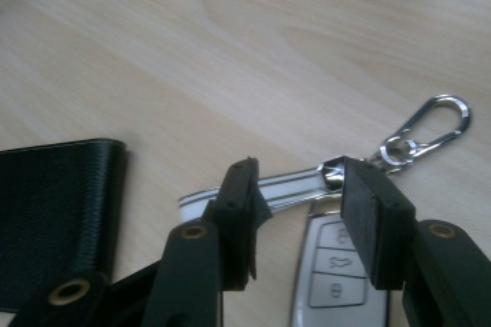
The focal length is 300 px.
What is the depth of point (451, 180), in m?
0.135
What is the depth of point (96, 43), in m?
0.223
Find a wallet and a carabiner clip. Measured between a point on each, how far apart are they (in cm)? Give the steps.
Wallet: pixel (52, 184), depth: about 17.6 cm
Carabiner clip: pixel (402, 150), depth: about 14.4 cm
Offset in the image plane: about 19.5 cm
Depth offset = 17.6 - 14.4 = 3.2 cm
Straight-line distance = sqrt(offset in the image plane^2 + depth offset^2) = sqrt(19.5^2 + 3.2^2) = 19.8 cm
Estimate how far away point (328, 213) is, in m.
0.136
